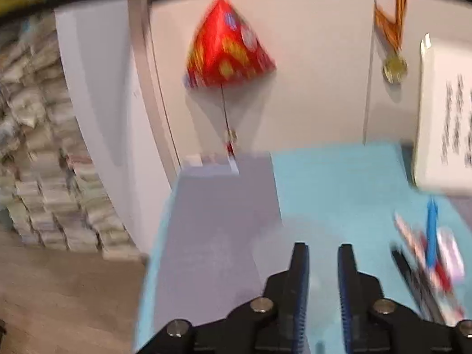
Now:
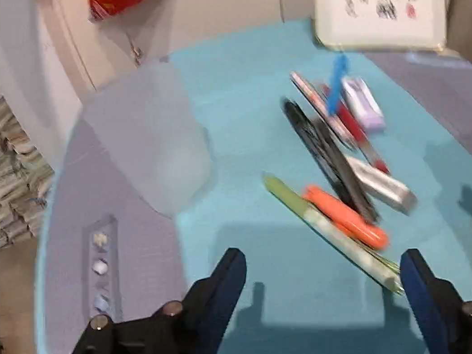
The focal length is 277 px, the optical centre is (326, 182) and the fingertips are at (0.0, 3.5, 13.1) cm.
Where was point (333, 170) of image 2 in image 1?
[429, 314]
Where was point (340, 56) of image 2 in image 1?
[431, 202]
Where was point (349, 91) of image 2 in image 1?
[441, 244]
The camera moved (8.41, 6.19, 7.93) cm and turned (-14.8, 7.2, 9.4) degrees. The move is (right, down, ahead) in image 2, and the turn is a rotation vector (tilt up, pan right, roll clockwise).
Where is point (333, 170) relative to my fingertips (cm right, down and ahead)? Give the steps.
In image 1: (429, 314)
Lens distortion: too large to triangulate
Estimated depth ≈ 20.6 cm
Right of the camera = (x − centre x) × depth ÷ focal length = (333 − 326) × 20.6 ÷ 277 = 0.5 cm
Down from the camera = (y − centre y) × depth ÷ focal length = (170 − 182) × 20.6 ÷ 277 = -0.9 cm
Offset = (right, down, depth) − fingertips = (0.5, -0.9, 20.6) − (0.0, 3.5, 13.1) = (0.5, -4.4, 7.5) cm
Would the fingertips close on that exact spot? no
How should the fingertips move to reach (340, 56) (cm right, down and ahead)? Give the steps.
In image 1: (431, 202)
Lens distortion: too large to triangulate
Estimated depth ≈ 31.3 cm
Right of the camera ≈ 1.6 cm
Down from the camera ≈ -15.4 cm
Offset = (right, down, depth) − fingertips = (1.6, -15.4, 31.3) − (0.0, 3.5, 13.1) = (1.6, -18.9, 18.2) cm
Would the fingertips close on that exact spot? no
